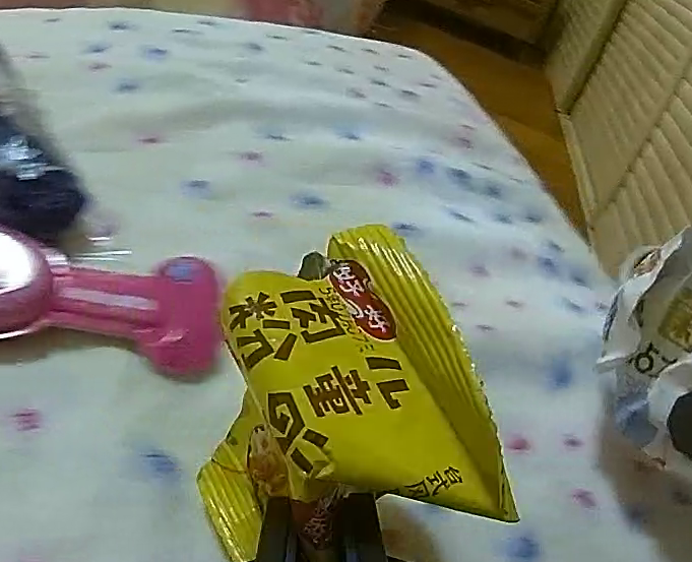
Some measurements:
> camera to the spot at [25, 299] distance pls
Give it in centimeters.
approximately 16.4 cm
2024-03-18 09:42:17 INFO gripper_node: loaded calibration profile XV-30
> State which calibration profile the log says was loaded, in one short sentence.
The log says calibration profile XV-30 was loaded.
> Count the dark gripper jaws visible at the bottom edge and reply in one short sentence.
There are two dark gripper jaws visible.
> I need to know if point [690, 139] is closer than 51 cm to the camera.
no
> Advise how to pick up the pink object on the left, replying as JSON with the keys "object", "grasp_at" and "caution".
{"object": "pink object with a narrow middle section", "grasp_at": "the narrow middle section", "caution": "close the jaws gently so that it doesn't slip or get scratched"}
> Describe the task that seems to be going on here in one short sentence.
The gripper seems to be picking up or moving a yellow snack packet over a spotted cloth.
